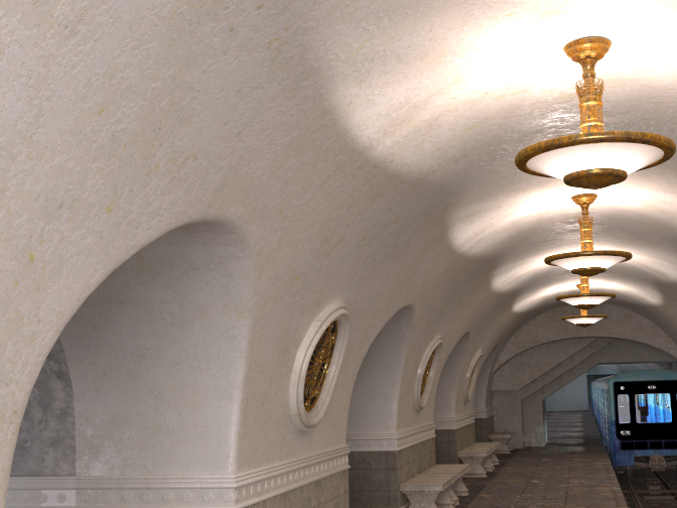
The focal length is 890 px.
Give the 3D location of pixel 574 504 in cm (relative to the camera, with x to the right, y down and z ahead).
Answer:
(360, 382, 1337)

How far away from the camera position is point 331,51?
15.7ft

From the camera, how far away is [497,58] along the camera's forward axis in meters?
5.79

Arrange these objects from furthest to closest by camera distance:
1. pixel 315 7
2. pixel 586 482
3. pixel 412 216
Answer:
pixel 586 482 → pixel 412 216 → pixel 315 7

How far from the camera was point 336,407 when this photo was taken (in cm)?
935

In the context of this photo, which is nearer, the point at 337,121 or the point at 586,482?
the point at 337,121

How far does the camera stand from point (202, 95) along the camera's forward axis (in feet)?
14.2

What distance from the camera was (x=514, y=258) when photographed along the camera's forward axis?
44.9ft

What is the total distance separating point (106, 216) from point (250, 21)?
113 cm

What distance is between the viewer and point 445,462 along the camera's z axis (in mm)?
18036

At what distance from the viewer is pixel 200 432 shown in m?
6.77

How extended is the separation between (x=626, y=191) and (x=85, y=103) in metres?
7.62

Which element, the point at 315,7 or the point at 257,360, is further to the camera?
the point at 257,360

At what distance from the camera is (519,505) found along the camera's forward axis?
13.5 meters

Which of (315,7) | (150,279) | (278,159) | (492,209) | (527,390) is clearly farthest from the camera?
(527,390)

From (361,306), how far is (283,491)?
220 centimetres

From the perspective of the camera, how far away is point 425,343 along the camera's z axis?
43.7 feet

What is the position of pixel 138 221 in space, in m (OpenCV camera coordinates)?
(-1.00, -0.16, 4.56)

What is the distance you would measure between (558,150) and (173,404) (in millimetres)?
3451

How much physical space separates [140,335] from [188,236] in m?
1.30

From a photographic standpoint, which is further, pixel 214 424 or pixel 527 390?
pixel 527 390

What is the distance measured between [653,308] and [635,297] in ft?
2.32

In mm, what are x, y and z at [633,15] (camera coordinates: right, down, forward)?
(1767, -1430, 5277)
